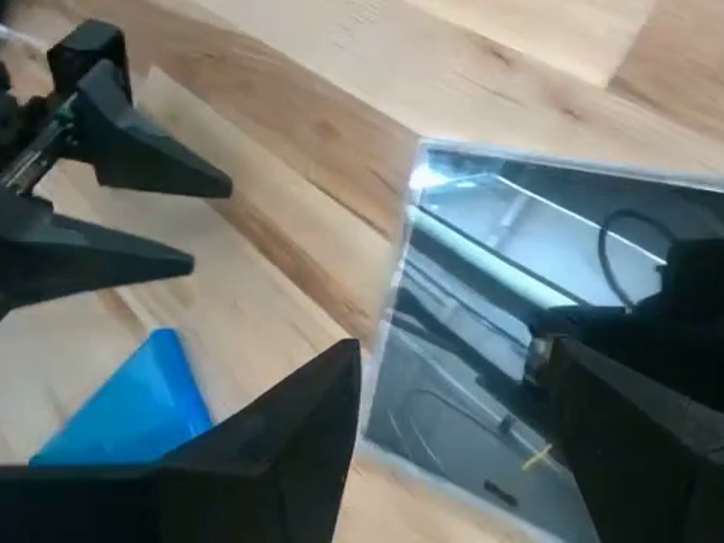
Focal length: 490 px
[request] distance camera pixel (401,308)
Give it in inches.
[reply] 7.9
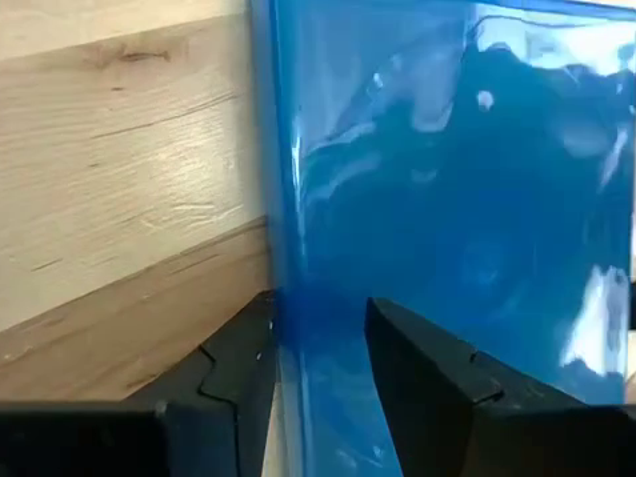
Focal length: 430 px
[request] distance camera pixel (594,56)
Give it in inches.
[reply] 5.5
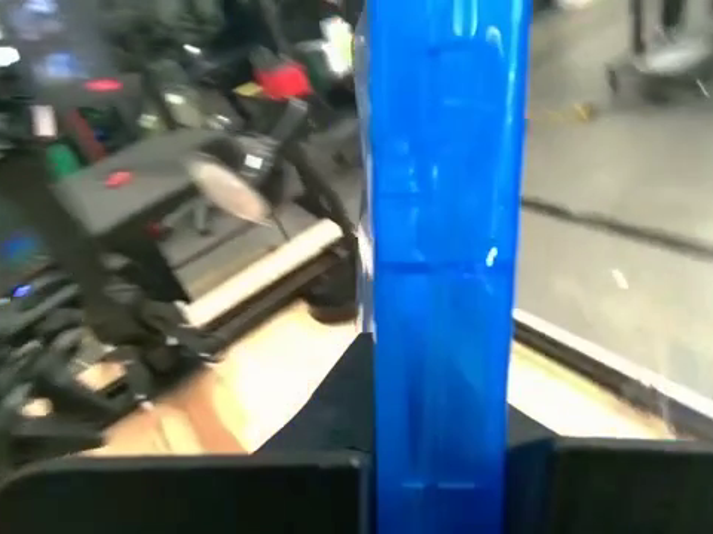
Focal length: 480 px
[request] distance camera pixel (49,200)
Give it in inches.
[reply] 21.9
